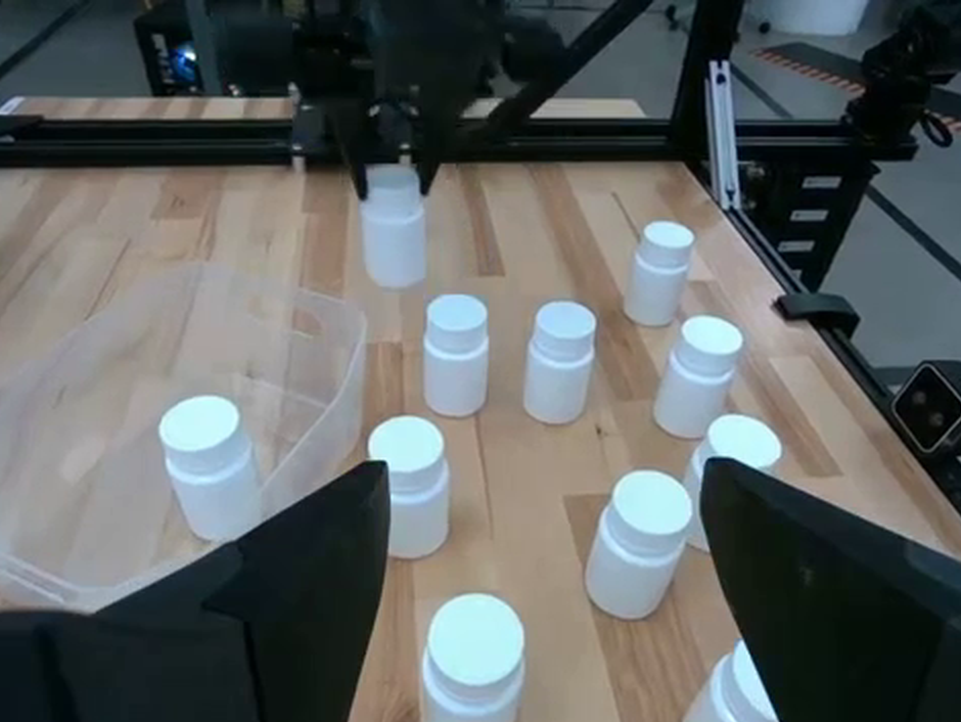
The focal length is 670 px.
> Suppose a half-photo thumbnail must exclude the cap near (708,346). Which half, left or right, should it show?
left
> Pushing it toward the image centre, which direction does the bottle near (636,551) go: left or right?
left
